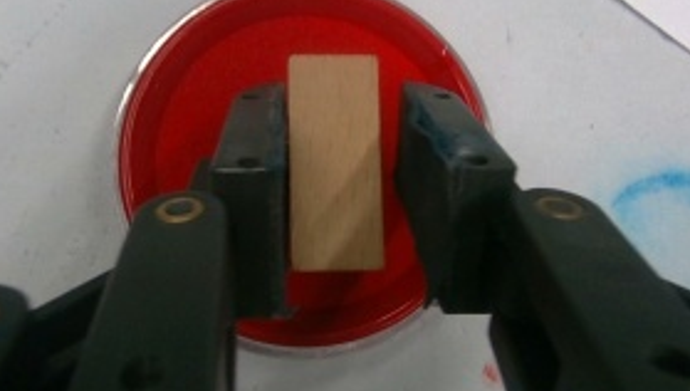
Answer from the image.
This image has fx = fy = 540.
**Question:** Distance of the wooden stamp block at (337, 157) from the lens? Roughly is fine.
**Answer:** 83 mm.

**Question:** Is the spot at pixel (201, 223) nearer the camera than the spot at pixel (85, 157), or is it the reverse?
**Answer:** The spot at pixel (201, 223).

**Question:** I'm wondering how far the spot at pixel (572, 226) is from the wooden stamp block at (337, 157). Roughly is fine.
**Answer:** 34 mm.

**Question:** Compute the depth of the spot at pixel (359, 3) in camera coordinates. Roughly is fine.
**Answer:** 114 mm.

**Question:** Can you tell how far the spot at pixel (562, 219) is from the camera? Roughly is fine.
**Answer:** 69 mm.

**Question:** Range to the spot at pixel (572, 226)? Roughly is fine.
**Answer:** 68 mm.

